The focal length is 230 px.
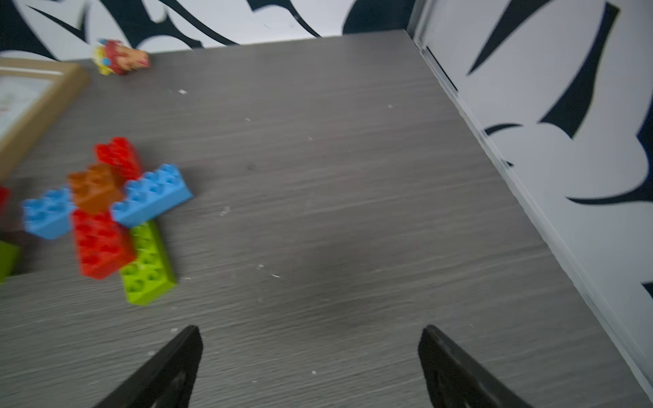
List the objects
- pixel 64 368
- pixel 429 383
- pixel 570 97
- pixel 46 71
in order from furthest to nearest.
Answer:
pixel 46 71 → pixel 570 97 → pixel 64 368 → pixel 429 383

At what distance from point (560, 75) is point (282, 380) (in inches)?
16.74

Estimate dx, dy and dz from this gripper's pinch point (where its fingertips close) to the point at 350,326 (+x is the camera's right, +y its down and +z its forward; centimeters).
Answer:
(3.1, 5.0, 10.9)

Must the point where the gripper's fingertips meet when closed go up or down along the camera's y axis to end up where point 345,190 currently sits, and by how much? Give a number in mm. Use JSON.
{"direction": "up", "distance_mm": 67}

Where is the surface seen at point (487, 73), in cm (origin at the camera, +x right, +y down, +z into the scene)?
(26.0, -18.5, 34.3)

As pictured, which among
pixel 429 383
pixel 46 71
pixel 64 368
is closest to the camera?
pixel 429 383

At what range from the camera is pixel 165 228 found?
0.812 ft

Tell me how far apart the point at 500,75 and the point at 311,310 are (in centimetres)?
39.6

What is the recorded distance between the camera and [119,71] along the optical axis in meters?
0.370

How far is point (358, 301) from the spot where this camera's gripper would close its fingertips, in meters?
0.129

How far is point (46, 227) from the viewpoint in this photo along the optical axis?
0.699 feet

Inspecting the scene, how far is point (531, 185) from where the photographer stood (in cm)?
28.6

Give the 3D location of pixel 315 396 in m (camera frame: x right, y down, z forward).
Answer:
(0.001, 0.141, 0.181)

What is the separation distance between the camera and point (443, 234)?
245mm

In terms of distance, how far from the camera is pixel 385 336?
0.654ft

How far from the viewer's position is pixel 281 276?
0.736ft

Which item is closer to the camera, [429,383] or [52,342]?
[429,383]

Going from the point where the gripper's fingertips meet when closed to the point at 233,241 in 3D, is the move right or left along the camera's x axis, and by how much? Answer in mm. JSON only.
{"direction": "left", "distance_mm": 87}

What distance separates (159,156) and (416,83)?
394 millimetres

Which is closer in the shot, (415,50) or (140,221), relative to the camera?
(140,221)

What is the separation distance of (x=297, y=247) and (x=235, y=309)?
0.077 metres

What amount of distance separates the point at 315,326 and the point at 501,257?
20.0 centimetres

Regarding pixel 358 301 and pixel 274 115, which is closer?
pixel 358 301

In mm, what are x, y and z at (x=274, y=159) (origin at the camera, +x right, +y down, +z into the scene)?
(-51, -55, 292)

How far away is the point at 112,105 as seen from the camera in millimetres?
347

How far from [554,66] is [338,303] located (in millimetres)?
361

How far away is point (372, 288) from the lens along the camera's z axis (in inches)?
8.60
